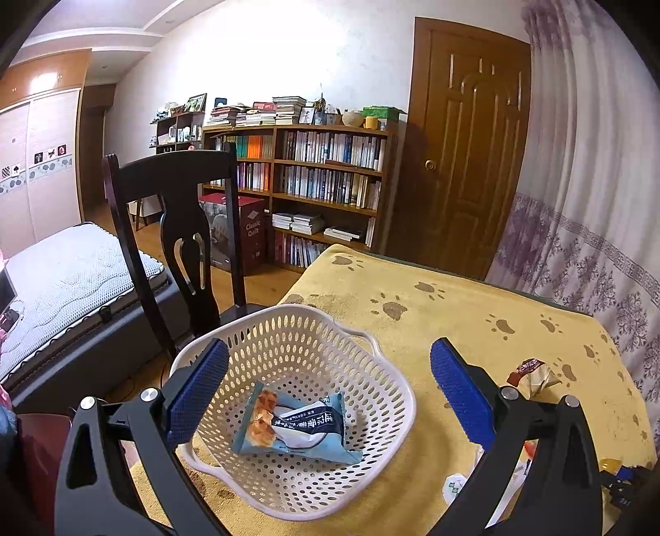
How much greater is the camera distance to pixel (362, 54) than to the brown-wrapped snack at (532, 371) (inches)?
42.5
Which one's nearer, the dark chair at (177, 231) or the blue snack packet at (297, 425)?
blue snack packet
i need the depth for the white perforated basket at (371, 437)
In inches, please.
7.3
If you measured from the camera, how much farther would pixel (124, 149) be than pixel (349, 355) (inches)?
100.1
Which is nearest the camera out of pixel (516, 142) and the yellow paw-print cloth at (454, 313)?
yellow paw-print cloth at (454, 313)
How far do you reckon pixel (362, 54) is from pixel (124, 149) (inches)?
152.4
